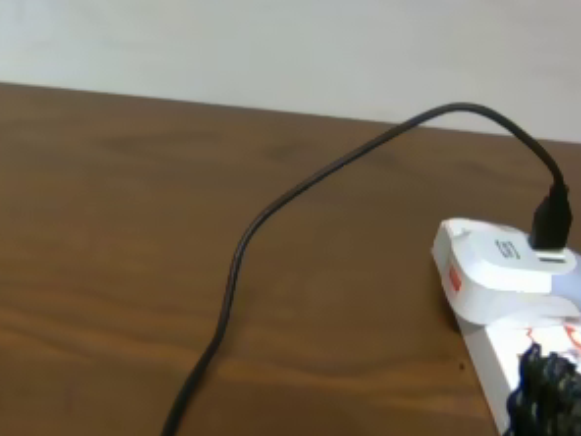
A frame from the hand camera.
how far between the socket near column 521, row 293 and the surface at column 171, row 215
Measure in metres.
0.221 metres

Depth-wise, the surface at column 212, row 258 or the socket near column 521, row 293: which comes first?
the socket near column 521, row 293

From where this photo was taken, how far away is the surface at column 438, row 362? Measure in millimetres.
359 millimetres

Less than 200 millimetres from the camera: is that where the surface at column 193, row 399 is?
no

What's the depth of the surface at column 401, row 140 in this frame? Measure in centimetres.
58.9 centimetres

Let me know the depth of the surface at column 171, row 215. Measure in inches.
17.2 inches

